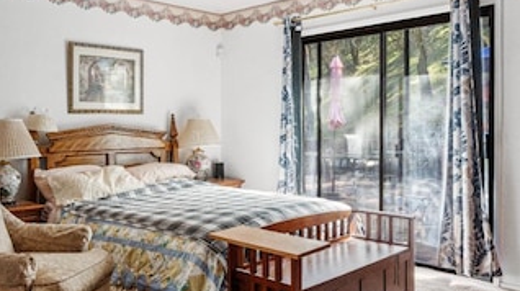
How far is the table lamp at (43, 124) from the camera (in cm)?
469.9
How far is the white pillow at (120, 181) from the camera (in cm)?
462.9
